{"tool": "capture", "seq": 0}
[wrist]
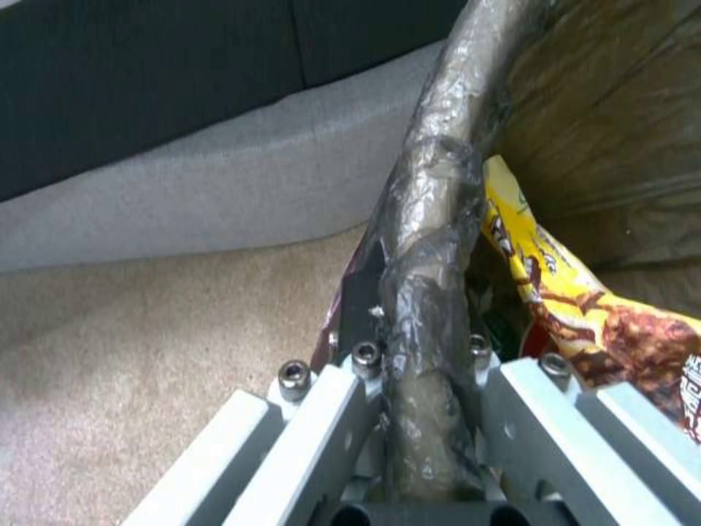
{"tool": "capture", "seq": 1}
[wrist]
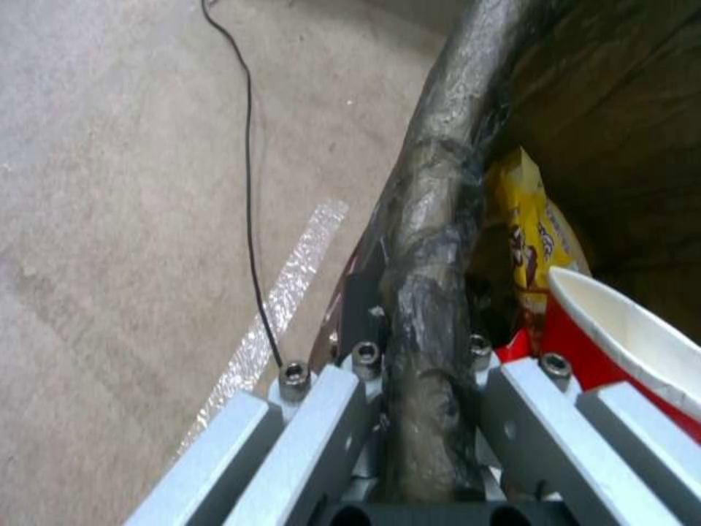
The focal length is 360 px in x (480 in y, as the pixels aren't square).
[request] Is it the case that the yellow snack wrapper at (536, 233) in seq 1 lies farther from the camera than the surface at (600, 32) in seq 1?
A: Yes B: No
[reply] A: Yes
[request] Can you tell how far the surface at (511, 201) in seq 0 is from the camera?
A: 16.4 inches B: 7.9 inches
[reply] B: 7.9 inches
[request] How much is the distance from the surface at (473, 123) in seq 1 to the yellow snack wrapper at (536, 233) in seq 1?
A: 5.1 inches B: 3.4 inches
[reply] A: 5.1 inches
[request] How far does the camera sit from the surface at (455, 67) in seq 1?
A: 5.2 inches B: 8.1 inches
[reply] A: 5.2 inches
